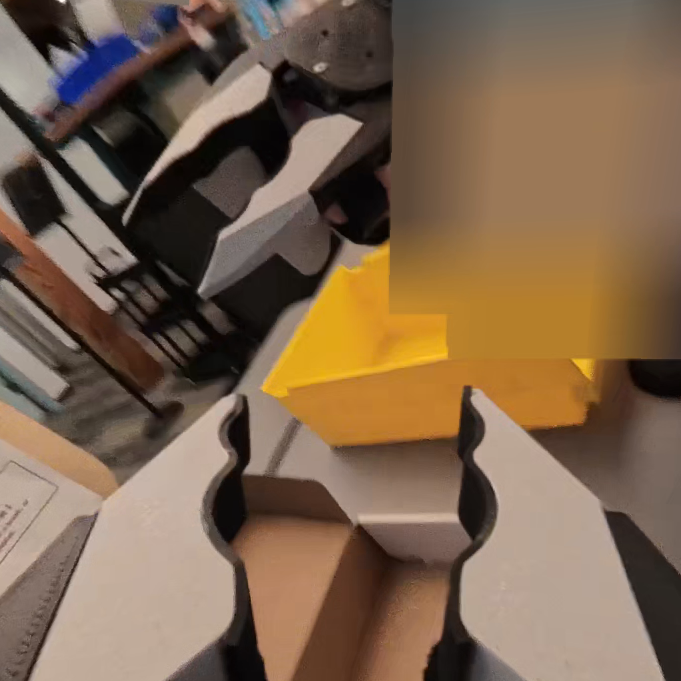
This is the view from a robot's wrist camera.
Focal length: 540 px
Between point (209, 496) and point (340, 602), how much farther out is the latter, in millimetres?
258 millimetres
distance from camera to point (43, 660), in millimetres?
63 millimetres
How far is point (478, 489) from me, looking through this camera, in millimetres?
96 millimetres
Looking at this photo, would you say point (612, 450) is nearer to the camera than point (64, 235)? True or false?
True
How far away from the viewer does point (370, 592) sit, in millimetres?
376 millimetres
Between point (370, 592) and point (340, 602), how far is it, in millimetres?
35 millimetres
